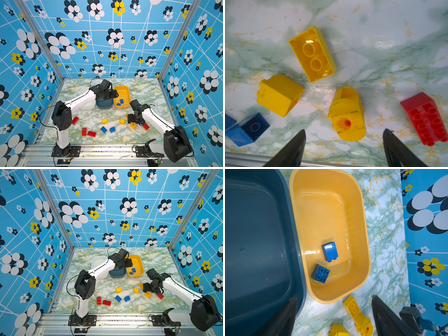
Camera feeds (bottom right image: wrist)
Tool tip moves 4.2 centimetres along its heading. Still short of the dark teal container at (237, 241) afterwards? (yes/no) yes
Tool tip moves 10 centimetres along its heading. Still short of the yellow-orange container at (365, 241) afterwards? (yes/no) yes
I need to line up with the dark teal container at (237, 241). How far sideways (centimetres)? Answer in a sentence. Compared with the fingertips, the dark teal container at (237, 241) sits off to the side by 16.2 centimetres left.
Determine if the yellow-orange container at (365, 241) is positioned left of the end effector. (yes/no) no
